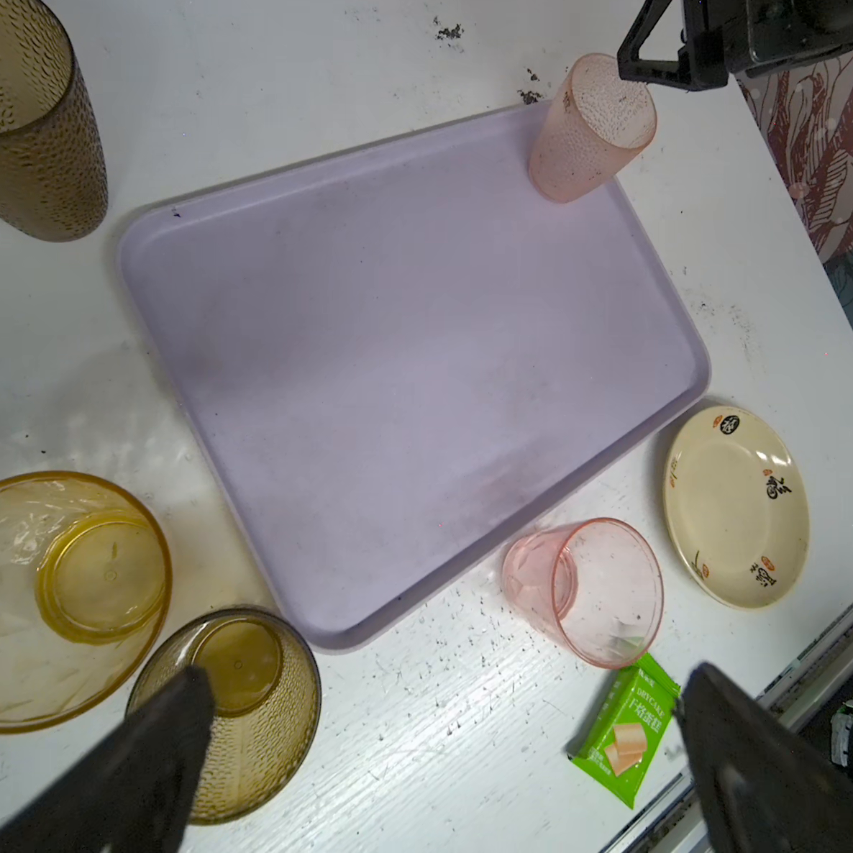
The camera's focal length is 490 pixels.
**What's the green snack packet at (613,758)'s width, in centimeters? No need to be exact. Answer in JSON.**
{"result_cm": 4}

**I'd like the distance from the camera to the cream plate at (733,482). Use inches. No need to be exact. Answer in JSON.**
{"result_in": 16}

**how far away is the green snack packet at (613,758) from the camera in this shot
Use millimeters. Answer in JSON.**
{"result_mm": 314}

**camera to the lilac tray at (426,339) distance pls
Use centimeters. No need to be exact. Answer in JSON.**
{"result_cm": 34}

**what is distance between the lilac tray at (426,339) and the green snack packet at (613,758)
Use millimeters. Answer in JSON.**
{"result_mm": 286}

